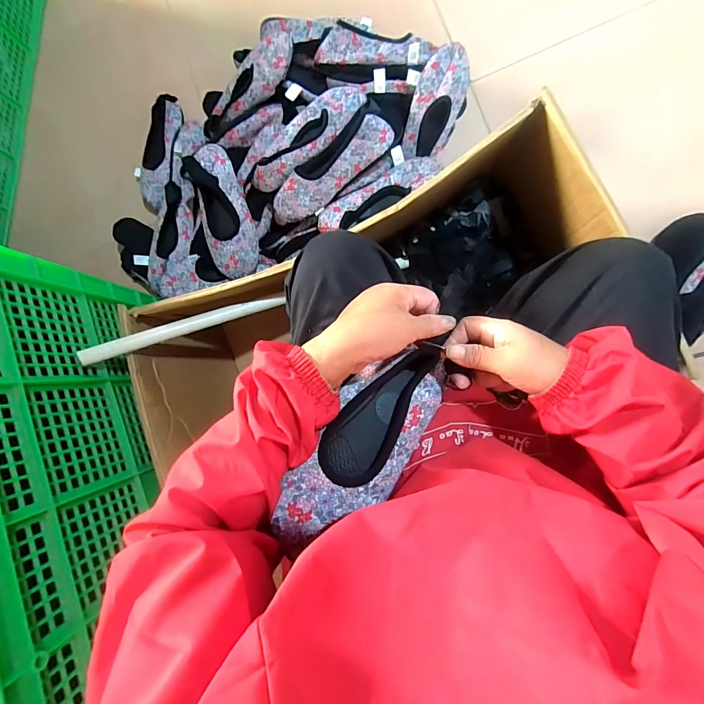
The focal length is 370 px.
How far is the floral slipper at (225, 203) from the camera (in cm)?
74.1
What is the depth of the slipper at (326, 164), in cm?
70.5
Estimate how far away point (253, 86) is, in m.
0.73
